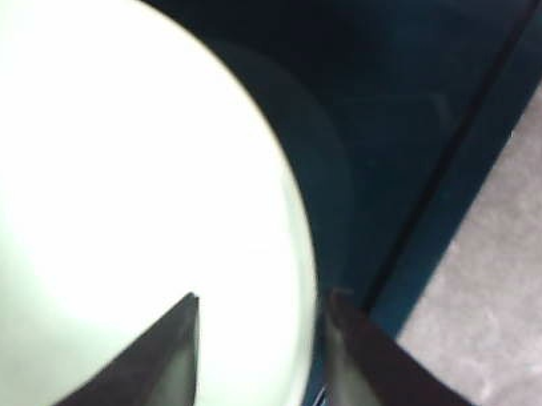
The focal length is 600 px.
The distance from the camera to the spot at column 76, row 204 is 0.179 meters.
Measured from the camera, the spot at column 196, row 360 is 0.117 meters away.
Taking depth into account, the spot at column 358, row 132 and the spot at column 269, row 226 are 0.048 meters apart.
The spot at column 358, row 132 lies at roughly 0.169 meters from the camera.
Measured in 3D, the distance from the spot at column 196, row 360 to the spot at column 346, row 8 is 0.103 meters.
